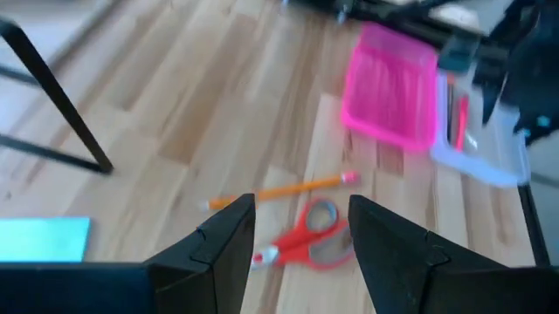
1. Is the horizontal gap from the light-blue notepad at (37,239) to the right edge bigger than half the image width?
yes
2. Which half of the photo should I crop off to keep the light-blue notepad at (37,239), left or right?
right
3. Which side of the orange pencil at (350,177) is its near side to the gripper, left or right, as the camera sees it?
left
